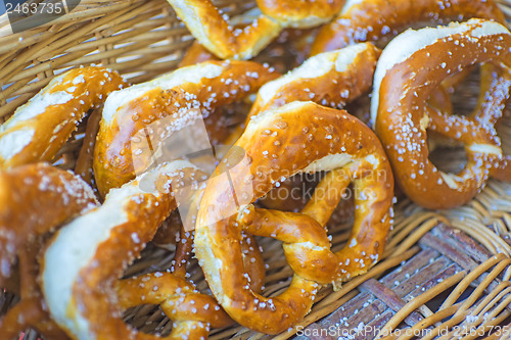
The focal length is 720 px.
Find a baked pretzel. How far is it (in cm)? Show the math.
Location: (297, 231)
Endpoints: (230, 314), (349, 114)
Span in pixels = sqrt((349 - 230)**2 + (314 - 114)**2) = 233 px
Actual span ~ 13.0 cm
Depth = focal length * actual span / span in pixels = 720 * 13.0 / 233 = 40.2 cm
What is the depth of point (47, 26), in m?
0.408
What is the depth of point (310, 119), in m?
0.401
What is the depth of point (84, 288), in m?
0.334
